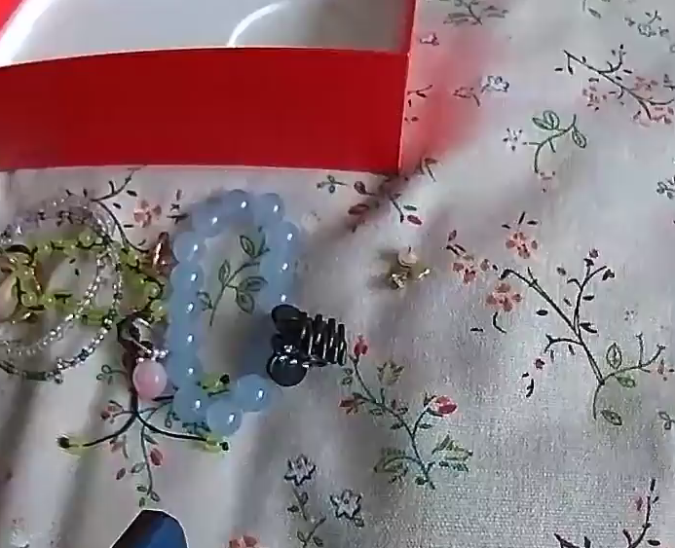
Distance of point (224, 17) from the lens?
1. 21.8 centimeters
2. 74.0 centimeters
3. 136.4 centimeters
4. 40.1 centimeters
1. 21.8 centimeters
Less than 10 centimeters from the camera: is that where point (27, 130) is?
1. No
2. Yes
1. No
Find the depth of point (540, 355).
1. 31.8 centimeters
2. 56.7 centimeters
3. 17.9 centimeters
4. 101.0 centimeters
3. 17.9 centimeters
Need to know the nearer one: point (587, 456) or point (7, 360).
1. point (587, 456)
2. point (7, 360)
1. point (587, 456)
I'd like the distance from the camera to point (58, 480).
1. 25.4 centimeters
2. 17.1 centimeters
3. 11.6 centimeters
2. 17.1 centimeters
